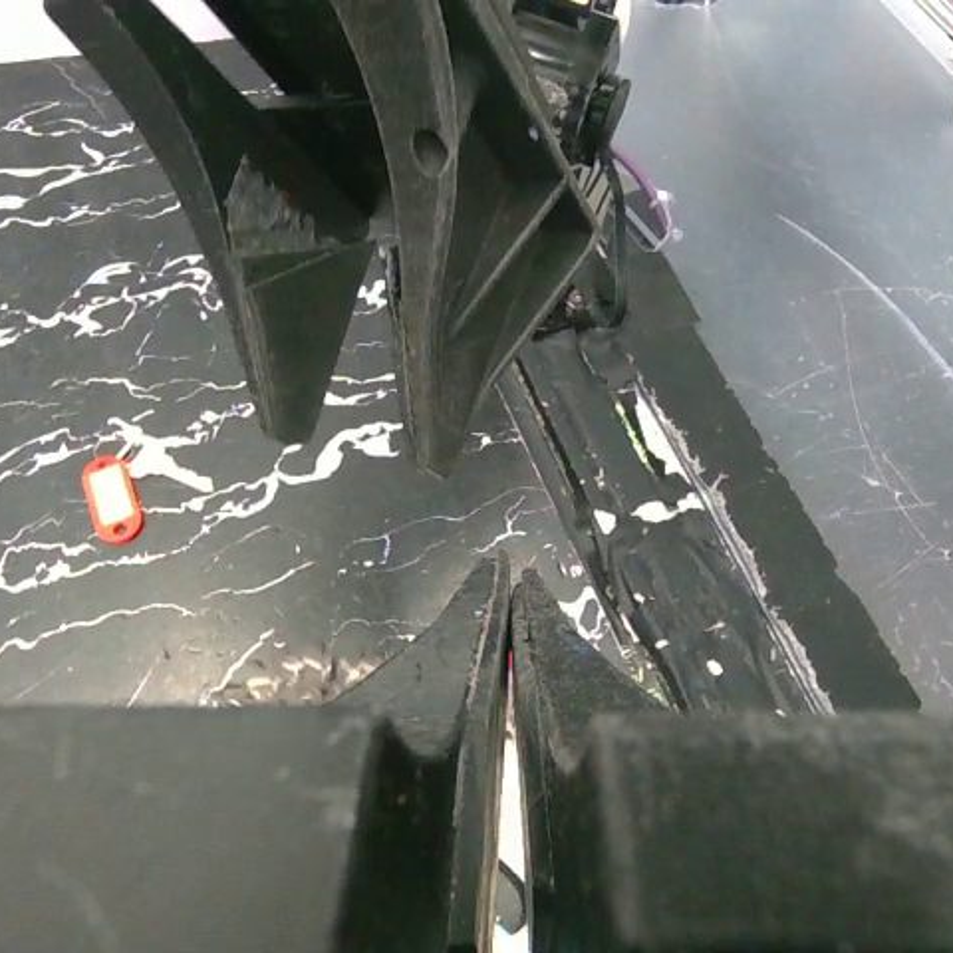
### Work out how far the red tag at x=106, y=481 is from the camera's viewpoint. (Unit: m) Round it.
I'd estimate 0.39 m.

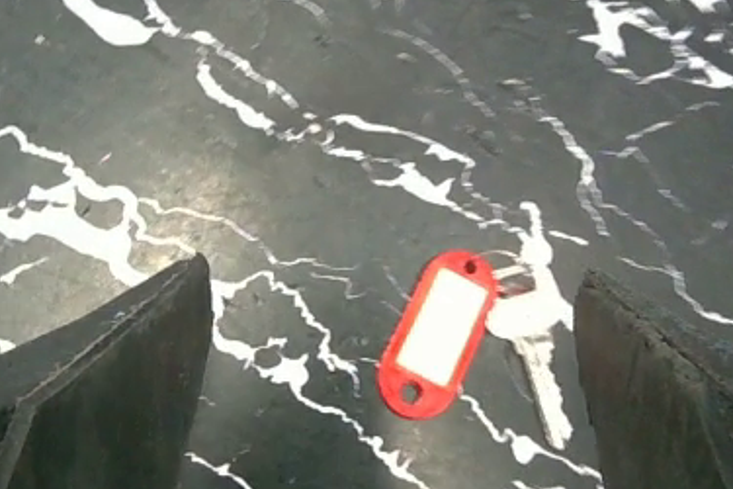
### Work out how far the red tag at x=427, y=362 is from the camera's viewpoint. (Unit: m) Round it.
I'd estimate 0.21 m.

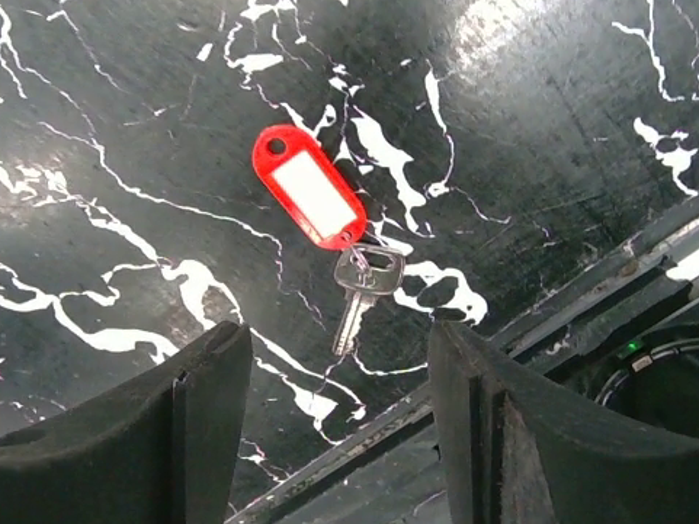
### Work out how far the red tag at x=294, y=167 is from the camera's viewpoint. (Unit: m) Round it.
I'd estimate 0.19 m.

